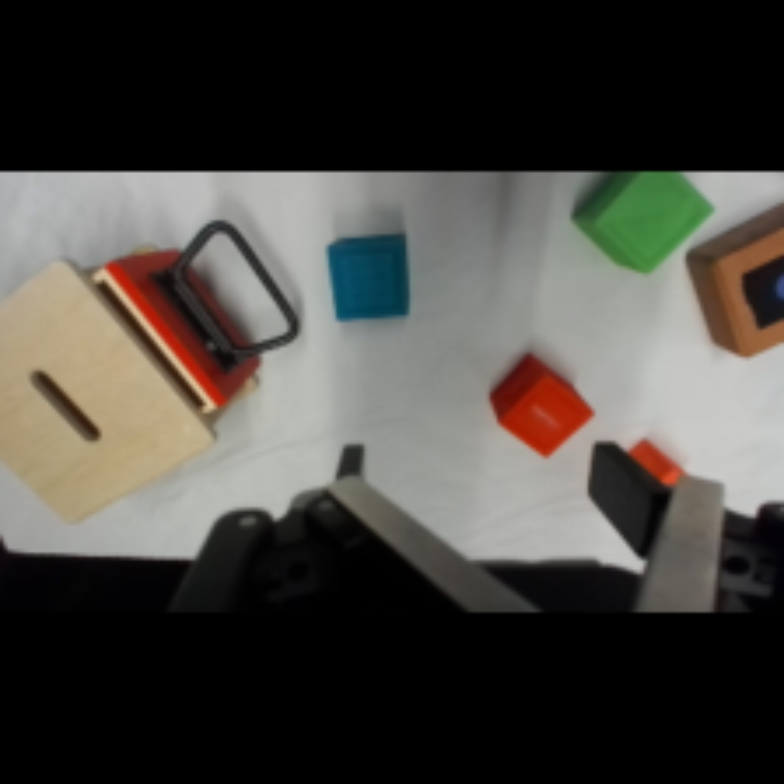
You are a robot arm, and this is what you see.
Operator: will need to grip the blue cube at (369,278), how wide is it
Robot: 0.054 m.
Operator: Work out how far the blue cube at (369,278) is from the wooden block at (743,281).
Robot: 0.271 m.
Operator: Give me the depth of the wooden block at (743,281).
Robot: 0.306 m.
